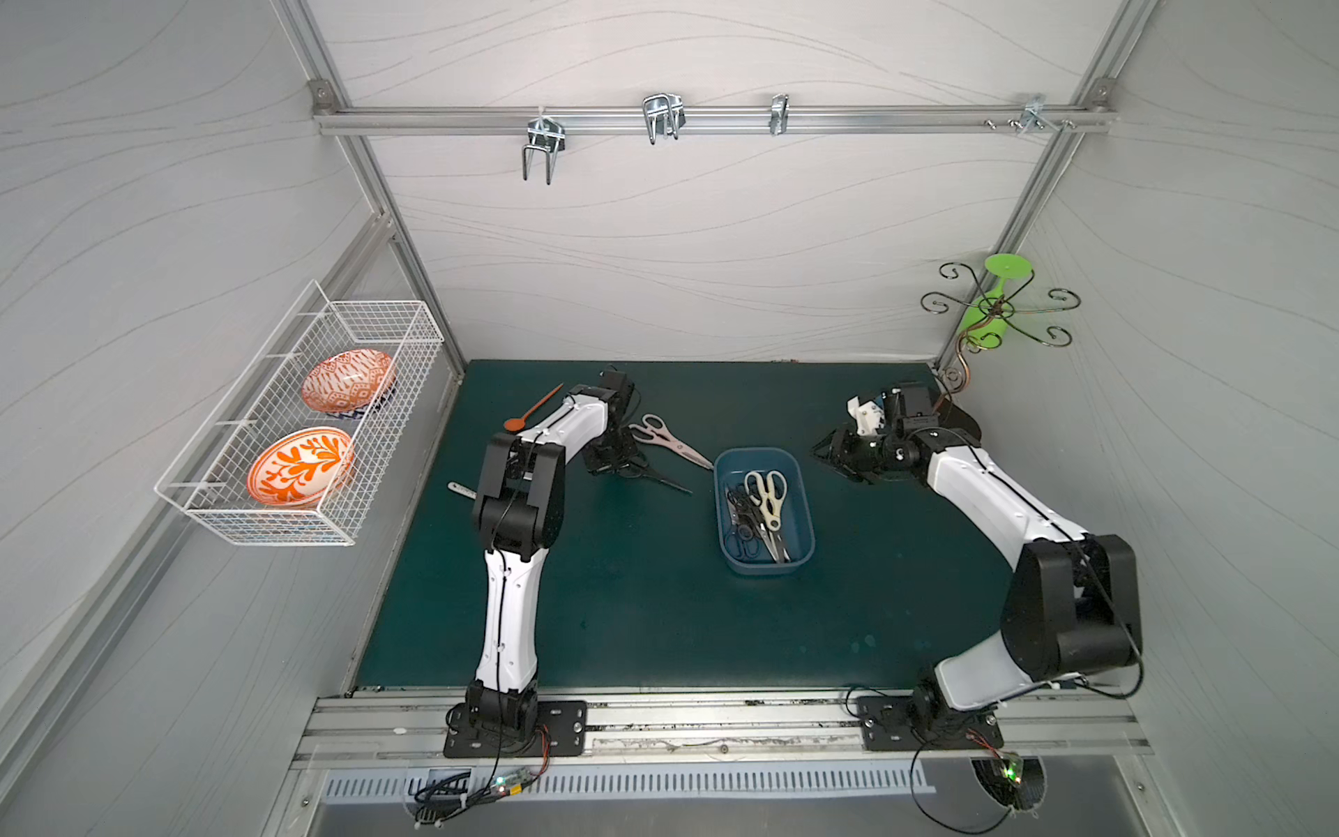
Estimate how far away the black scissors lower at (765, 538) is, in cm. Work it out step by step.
Edges: (751, 512), (779, 563)
True size ≈ 10.1 cm
Apparent size = √((779 − 751)² + (563 − 512)²) = 58 px
Focal length ≈ 510 px
Depth = focal length × true size ÷ apparent size = 510 × 10.1 ÷ 58 = 88.8 cm
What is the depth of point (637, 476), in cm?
103.3
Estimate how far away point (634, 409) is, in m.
0.942
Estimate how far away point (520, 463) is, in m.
0.637
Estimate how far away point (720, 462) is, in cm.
98.6
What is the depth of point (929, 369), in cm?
123.8
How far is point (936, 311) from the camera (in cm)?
87.5
